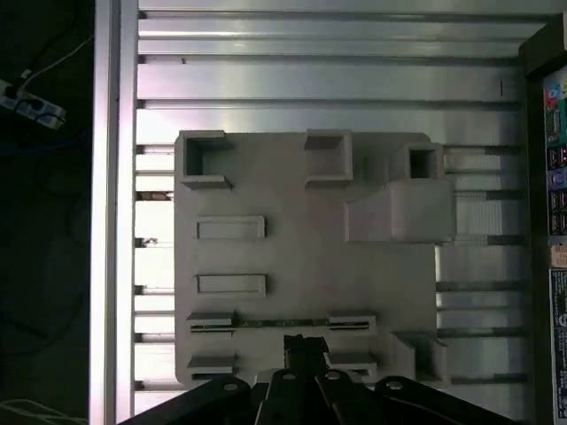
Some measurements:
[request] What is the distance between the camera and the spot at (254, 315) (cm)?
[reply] It's 28.8 centimeters away.
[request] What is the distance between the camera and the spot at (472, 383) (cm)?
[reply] Close to 29.8 centimeters.
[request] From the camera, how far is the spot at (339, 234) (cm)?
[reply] It's about 29.2 centimeters away.
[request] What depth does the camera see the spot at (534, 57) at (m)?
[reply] Approximately 0.281 meters.
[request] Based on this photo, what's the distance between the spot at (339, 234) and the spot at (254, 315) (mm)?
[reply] I get 97 millimeters.
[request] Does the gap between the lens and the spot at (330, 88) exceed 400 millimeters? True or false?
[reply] false
